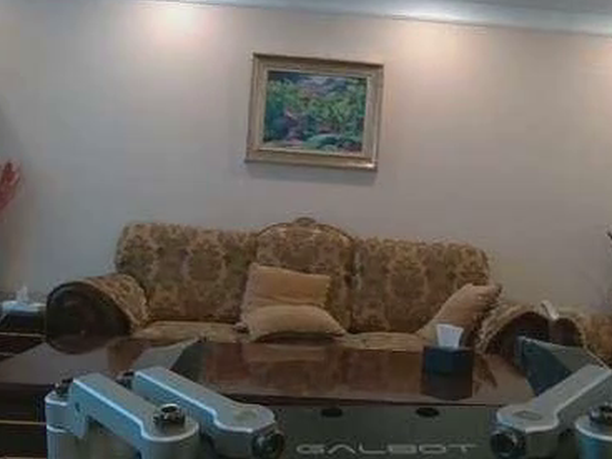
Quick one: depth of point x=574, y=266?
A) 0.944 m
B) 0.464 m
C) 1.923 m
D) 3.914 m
D
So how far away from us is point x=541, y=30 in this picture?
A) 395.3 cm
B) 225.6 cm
A
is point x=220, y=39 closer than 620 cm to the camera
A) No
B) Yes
B
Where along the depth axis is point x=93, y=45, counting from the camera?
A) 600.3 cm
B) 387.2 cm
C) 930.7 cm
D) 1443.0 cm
B
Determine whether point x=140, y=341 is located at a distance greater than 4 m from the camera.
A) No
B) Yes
A
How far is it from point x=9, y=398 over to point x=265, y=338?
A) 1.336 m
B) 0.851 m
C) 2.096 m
A
